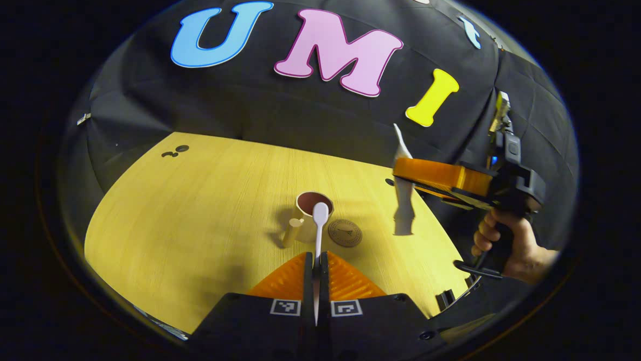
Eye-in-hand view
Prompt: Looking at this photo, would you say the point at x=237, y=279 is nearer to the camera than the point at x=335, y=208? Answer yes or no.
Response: Yes.

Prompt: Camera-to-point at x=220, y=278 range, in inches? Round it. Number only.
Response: 8

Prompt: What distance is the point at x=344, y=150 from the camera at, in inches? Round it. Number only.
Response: 27

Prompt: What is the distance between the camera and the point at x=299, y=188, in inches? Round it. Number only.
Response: 19

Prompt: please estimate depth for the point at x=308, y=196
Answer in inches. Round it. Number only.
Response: 13

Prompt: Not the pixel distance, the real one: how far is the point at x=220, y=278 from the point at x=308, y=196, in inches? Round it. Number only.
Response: 10

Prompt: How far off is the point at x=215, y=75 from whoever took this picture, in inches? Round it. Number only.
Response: 15

